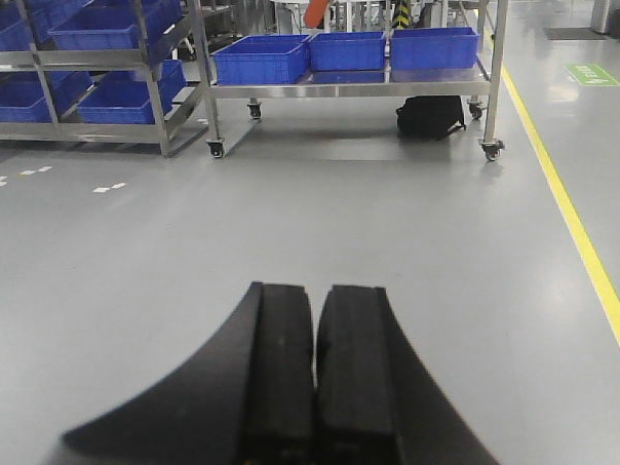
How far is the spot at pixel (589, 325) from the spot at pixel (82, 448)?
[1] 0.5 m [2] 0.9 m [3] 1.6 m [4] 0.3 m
[3]
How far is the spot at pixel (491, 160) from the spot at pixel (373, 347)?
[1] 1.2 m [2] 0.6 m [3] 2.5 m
[3]
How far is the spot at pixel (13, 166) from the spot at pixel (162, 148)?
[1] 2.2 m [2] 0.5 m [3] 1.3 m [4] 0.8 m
[4]
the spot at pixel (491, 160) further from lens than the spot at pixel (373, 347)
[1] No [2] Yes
[2]
